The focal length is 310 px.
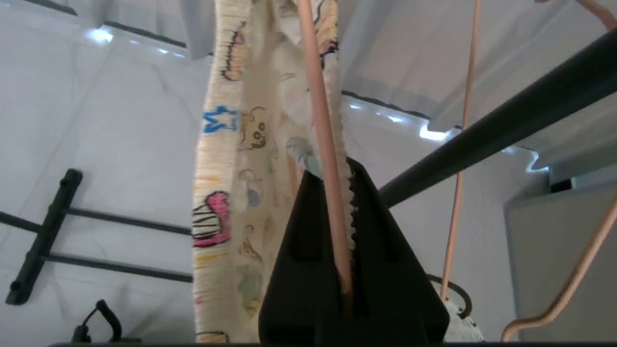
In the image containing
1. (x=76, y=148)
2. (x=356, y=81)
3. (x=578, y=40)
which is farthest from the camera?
(x=356, y=81)

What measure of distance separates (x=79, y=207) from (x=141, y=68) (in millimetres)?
553

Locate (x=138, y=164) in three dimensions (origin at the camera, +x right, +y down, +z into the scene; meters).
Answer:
(-0.572, -0.028, 1.062)

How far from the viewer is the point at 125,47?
1191 mm

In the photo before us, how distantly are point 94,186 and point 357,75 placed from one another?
3.316 ft

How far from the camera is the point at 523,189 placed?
1.37m

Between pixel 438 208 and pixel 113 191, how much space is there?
1195mm

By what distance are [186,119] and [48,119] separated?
0.45m

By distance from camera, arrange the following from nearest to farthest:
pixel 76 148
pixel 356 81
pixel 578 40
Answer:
1. pixel 578 40
2. pixel 76 148
3. pixel 356 81

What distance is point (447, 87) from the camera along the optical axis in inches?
47.01

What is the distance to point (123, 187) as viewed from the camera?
1.03 meters

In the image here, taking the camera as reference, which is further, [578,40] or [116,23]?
[116,23]

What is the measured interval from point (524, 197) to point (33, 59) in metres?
2.03

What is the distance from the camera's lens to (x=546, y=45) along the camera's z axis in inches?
36.19

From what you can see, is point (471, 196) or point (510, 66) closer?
point (510, 66)

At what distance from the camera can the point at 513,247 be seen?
1242mm

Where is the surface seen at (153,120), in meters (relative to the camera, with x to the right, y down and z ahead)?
(-0.549, -0.190, 1.124)

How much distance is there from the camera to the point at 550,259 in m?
1.09

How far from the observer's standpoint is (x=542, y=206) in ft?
3.82

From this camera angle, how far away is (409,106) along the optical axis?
4.342 ft

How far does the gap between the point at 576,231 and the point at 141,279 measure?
1433 millimetres

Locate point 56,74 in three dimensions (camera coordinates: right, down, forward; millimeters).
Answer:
(-893, -351, 1104)

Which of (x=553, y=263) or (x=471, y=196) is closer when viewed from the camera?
(x=553, y=263)
